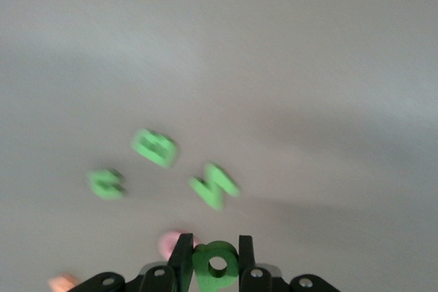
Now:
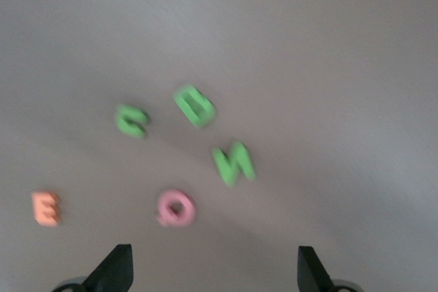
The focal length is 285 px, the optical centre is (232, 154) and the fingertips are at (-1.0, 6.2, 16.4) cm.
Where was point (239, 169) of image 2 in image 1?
[221, 189]
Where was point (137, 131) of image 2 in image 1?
[115, 192]
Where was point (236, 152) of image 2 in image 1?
[211, 175]
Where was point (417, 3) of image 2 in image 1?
out of view
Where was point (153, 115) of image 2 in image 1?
[123, 170]
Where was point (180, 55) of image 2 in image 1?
[122, 105]
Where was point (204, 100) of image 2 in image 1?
[161, 139]
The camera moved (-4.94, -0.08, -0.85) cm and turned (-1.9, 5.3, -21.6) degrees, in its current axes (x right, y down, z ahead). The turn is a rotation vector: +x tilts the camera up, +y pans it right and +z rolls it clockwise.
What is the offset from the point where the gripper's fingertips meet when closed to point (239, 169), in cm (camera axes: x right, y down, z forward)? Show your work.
Match in image 1: (221, 189)
Lens distortion: small
Corrected for the turn = (221, 189) rotated by (1.9, -5.3, 21.6) degrees = (185, 168)
Shift in x = 185 - 239 = -54 px
Pixels from centre = 185 - 232 = -47 px
Depth = (focal length · move right - pixels from centre · move ahead) / shift = (285 · (-4.94) - (-47) · (-0.85)) / (-54) = (-1407.9 - 39.95) / (-54) = -1447.85 / (-54) = 26.8 cm
Right of the camera = (x - centre x) · depth / focal length = (239 - 232) · 26.8 / 285 = 0.7 cm
Down from the camera = (y - centre y) · depth / focal length = (169 - 154) · 26.8 / 285 = 1.4 cm
From the fingertips = (right, down, depth) - fingertips = (0.7, 1.4, 26.8) - (-1.0, 6.2, 16.4) = (1.7, -4.8, 10.4) cm
If I closed now, would that point be between the fingertips? no
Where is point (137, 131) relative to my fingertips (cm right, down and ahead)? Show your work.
Match in image 1: (115, 192)
Lens distortion: small
Corrected for the turn = (115, 192) rotated by (1.9, -5.3, 21.6) degrees = (79, 131)
Shift in x = 79 - 137 = -58 px
Pixels from centre = 79 - 232 = -153 px
Depth = (focal length · move right - pixels from centre · move ahead) / shift = (285 · (-4.94) - (-153) · (-0.85)) / (-58) = (-1407.9 - 130.05) / (-58) = -1537.95 / (-58) = 26.5 cm
Right of the camera = (x - centre x) · depth / focal length = (137 - 232) · 26.5 / 285 = -8.8 cm
Down from the camera = (y - centre y) · depth / focal length = (131 - 154) · 26.5 / 285 = -2.1 cm
From the fingertips = (right, down, depth) - fingertips = (-8.8, -2.1, 26.5) - (-1.0, 6.2, 16.4) = (-7.8, -8.3, 10.1) cm
If I closed now, would that point be between the fingertips? no
